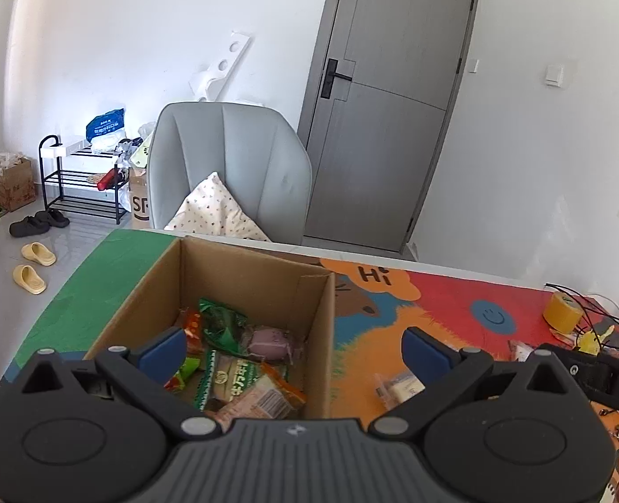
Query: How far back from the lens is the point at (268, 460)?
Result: Approximately 49 millimetres.
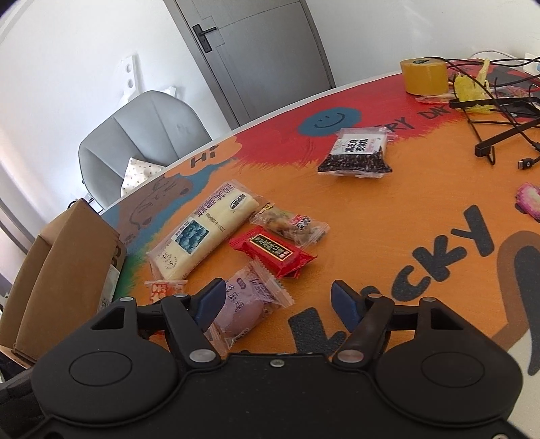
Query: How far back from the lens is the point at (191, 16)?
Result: Approximately 1181 millimetres.
